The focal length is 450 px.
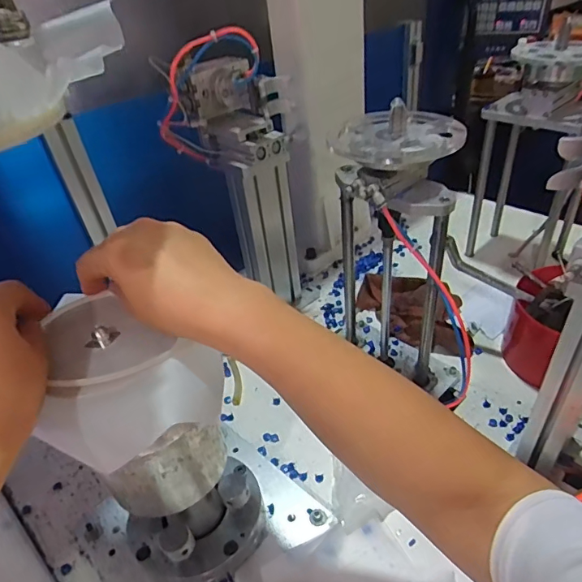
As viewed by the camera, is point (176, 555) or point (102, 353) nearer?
point (102, 353)

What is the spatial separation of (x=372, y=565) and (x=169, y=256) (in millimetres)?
377

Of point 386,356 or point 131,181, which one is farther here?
point 131,181

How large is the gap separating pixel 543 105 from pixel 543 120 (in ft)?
0.073

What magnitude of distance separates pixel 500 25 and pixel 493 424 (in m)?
1.274

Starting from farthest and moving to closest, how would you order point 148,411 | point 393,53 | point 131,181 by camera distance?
point 393,53 > point 131,181 > point 148,411

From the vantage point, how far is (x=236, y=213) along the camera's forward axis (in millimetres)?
690

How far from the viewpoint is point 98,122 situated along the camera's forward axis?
827 mm

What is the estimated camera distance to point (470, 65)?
1436 millimetres

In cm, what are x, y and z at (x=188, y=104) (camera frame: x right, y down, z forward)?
(-12.9, -23.4, 63.5)

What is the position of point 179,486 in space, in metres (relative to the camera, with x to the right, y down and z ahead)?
(-0.100, 0.178, 0.397)

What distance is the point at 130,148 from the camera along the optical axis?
0.849 m

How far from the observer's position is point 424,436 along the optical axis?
266mm

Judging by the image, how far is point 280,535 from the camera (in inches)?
18.48

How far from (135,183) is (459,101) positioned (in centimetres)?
113.4

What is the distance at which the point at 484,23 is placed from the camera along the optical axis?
53.99 inches

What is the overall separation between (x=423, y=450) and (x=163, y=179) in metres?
0.742

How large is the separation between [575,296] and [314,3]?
0.560 metres

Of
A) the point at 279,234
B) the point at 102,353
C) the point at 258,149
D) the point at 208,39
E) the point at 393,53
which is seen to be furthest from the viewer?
the point at 393,53

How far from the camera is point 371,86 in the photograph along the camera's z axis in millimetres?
1092

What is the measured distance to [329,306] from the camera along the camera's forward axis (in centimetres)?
81.1

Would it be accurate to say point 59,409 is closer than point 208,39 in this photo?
Yes

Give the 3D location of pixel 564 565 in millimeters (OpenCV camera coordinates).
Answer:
(134, 134, 197)
